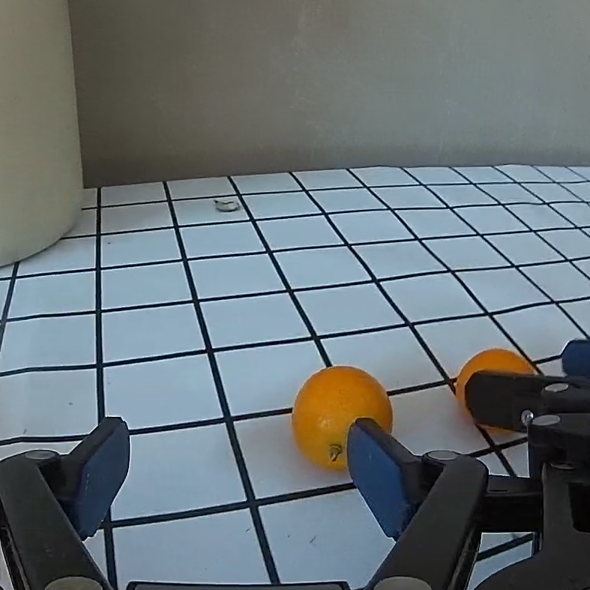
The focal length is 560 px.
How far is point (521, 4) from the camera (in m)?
0.397
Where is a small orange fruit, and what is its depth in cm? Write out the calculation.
Position in the image: (336, 397)
Endpoints: (299, 447), (377, 381)
Apparent span = sqrt((377 - 299)^2 + (447 - 381)^2) = 102 px
Actual span ≈ 3.3 cm
Distance = focal length * actual span / apparent span = 560 * 3.3 / 102 = 18.1 cm
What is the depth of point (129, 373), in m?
0.227
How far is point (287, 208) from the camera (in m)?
0.362
